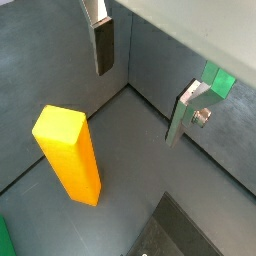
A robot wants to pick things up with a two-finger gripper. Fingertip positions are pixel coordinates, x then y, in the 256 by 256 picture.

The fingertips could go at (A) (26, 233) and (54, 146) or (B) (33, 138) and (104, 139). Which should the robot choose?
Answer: B

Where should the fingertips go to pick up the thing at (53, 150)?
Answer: [[29, 160], [103, 133]]

